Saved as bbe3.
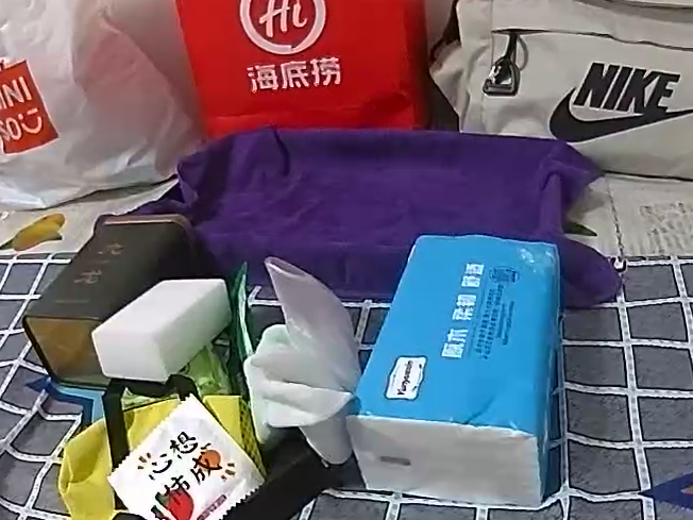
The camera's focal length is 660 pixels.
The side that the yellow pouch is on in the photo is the left.
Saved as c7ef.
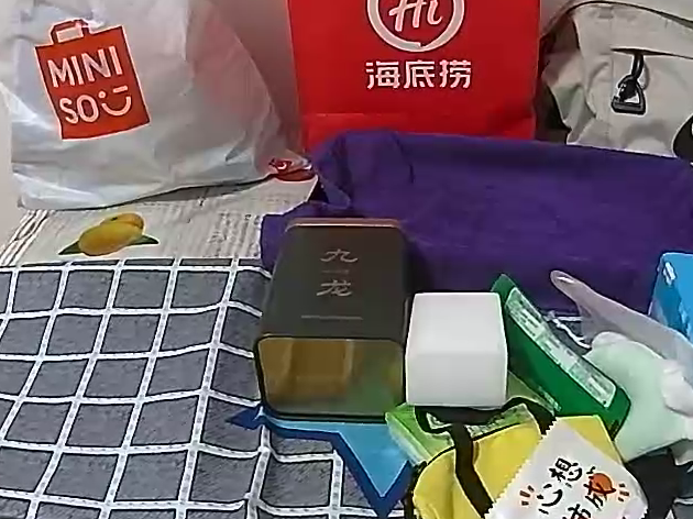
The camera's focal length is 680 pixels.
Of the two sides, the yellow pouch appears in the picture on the right.
